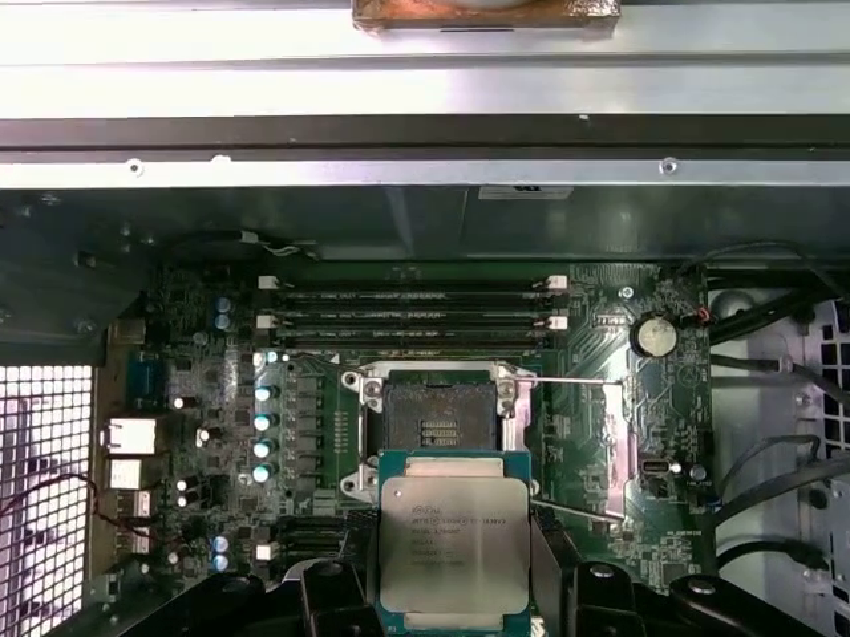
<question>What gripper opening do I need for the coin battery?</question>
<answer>24 millimeters</answer>
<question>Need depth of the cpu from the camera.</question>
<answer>151 millimeters</answer>
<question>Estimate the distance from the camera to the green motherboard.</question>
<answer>283 millimeters</answer>
